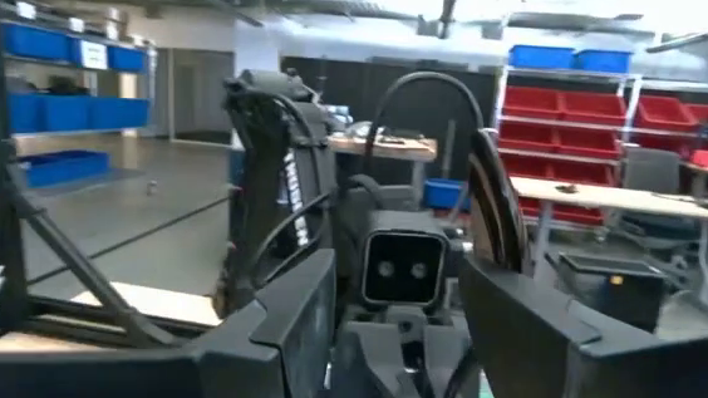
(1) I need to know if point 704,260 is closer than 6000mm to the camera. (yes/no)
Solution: yes
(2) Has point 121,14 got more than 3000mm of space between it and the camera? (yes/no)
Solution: yes
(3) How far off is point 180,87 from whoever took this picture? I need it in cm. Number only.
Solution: 550.7
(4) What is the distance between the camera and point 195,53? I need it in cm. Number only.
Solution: 546.9
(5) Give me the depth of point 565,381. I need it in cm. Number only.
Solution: 6.0
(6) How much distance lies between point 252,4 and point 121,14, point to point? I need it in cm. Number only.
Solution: 177.4
